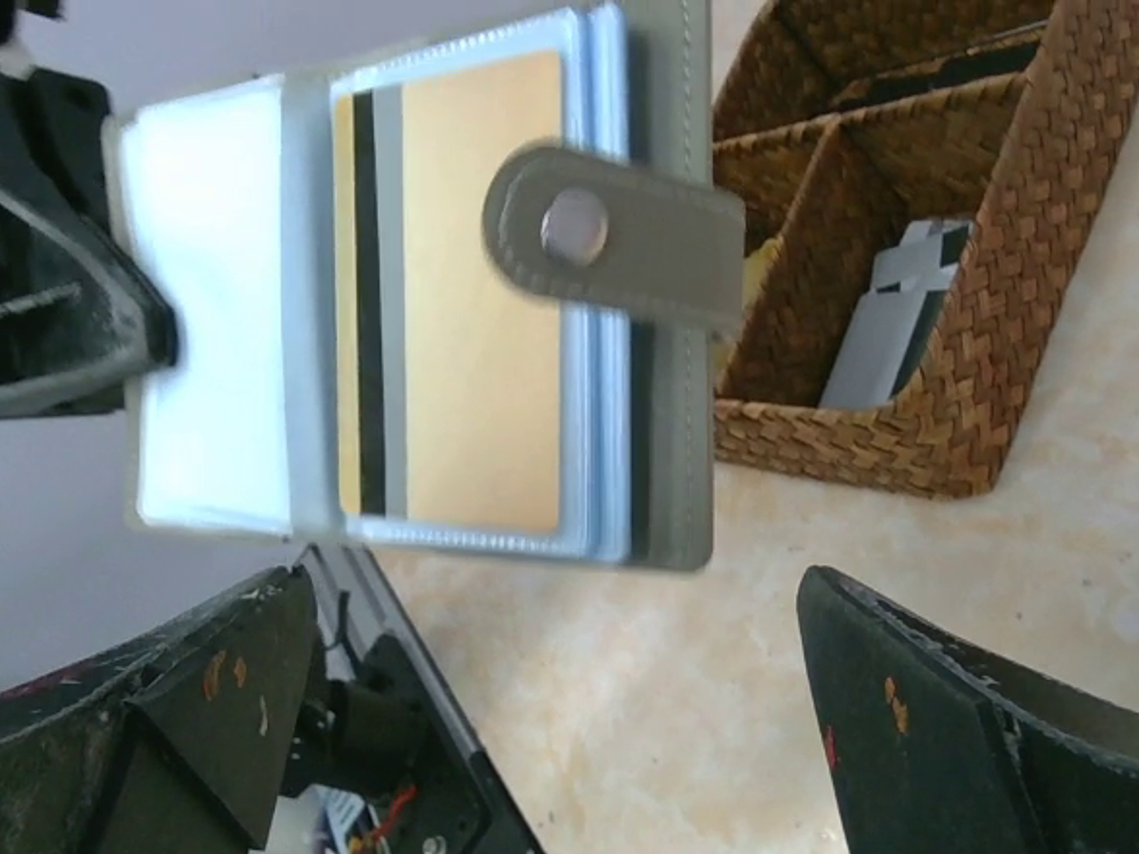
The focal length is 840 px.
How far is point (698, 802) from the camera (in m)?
0.377
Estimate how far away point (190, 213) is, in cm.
18.5
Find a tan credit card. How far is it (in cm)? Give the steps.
Location: (448, 339)
Edges: (448, 74), (448, 523)
Size in pixels = 523 - 74 = 449 px
Actual size: about 8.3 cm
Depth = focal length * actual size / size in pixels = 840 * 8.3 / 449 = 15.5 cm
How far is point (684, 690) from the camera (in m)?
0.408
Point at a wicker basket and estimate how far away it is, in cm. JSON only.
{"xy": [1025, 183], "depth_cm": 32.0}
